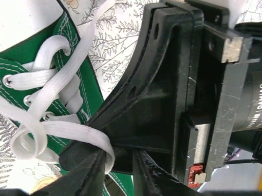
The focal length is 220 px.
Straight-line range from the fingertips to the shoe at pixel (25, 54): 0.090 m.
